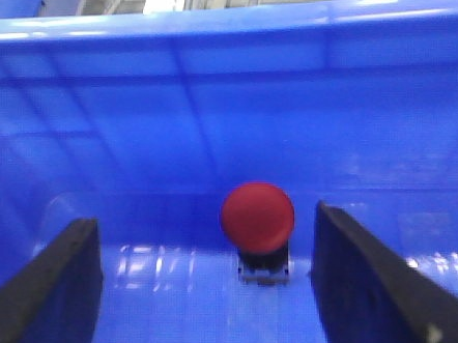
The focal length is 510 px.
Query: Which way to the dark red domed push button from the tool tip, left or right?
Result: right
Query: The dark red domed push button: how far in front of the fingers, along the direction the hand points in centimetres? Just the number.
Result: 13.0
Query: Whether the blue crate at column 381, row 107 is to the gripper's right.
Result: Yes
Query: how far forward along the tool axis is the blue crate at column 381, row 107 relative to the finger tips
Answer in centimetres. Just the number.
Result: 14.5
